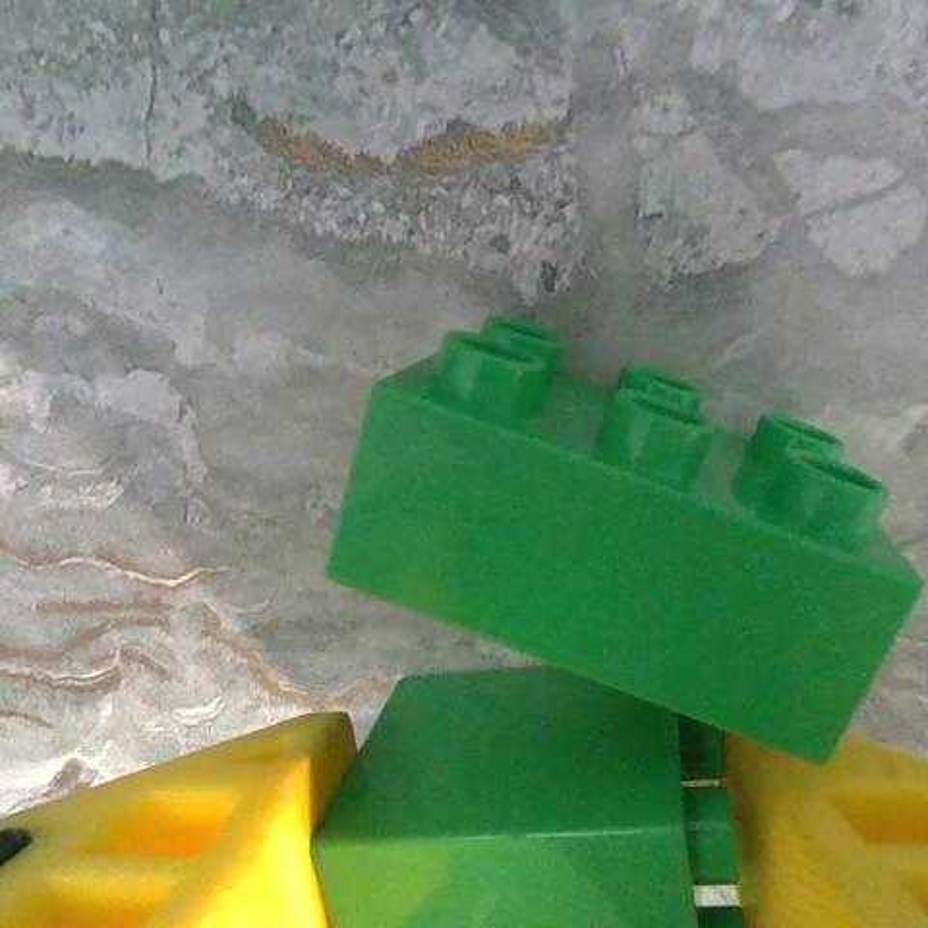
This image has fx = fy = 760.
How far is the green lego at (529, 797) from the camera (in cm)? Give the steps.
True span ~ 3.6 cm
Endpoints: (337, 797), (683, 797)
Apparent span = 683 - 337 = 346 px
Distance from the camera = focal length * true span / apparent span = 760 * 3.6 / 346 = 7.9 cm
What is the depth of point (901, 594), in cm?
6.0
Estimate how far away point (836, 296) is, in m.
0.084
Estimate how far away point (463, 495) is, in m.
0.065
